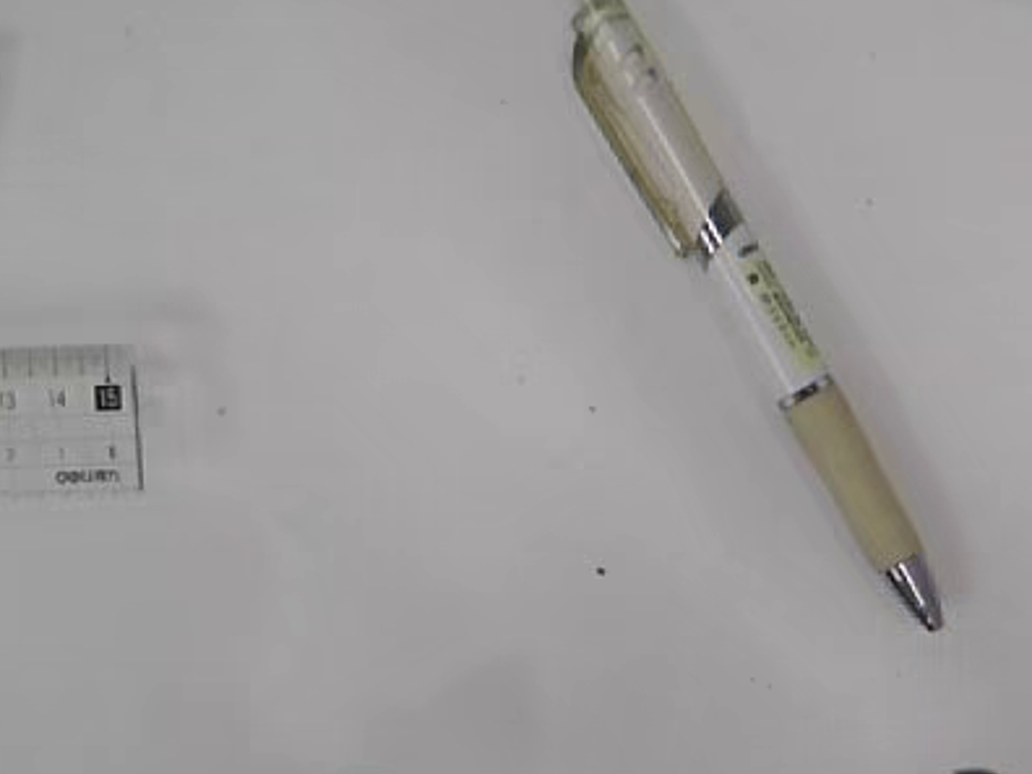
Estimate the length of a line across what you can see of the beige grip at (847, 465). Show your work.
Actual size ≈ 3.7 cm
Edges: (811, 397), (898, 563)
Size in pixels = √((898 - 811)² + (563 - 397)²) = 187 px
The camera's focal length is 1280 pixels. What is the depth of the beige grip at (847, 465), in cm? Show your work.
Depth = focal length · actual size / size in pixels = 1280 · 3.7 / 187 = 25.3 cm
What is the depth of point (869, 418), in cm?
25.6
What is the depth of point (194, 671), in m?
0.266
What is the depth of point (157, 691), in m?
0.267
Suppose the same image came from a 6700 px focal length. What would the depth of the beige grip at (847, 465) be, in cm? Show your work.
Depth = focal length · actual size / size in pixels = 6700 · 3.7 / 187 = 132.6 cm
